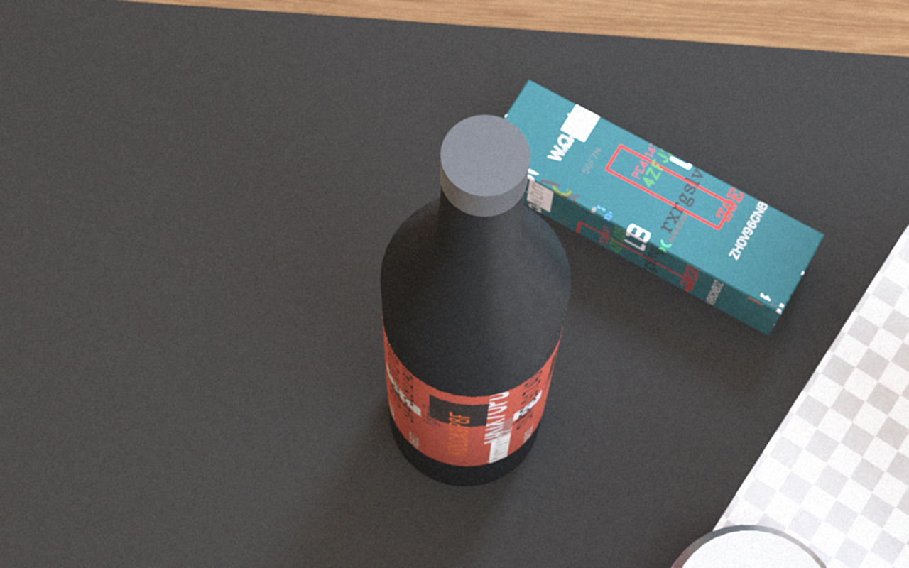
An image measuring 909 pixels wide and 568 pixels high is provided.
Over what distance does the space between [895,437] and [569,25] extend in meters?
1.056

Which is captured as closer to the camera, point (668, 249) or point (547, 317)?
point (547, 317)

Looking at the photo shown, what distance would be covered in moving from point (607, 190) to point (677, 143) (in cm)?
7.0

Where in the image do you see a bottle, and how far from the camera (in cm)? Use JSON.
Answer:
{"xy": [473, 312], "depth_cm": 63.1}

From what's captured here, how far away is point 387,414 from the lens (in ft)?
2.757

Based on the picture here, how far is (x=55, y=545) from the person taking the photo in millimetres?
814

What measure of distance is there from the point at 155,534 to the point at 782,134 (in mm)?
389

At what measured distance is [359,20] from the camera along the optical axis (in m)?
0.920

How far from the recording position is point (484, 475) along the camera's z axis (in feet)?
2.663

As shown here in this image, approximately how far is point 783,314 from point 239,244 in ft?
0.930

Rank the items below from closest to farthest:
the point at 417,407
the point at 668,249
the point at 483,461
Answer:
the point at 417,407 → the point at 483,461 → the point at 668,249

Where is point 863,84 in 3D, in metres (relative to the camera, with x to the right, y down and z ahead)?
(0.222, -0.108, 0.911)

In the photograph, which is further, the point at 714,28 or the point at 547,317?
the point at 714,28

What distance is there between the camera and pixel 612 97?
2.972ft

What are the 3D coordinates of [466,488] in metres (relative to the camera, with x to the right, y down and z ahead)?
(0.006, 0.101, 0.827)

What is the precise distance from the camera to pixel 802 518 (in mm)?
824

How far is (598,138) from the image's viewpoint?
2.819 feet

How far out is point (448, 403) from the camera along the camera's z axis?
2.299 feet
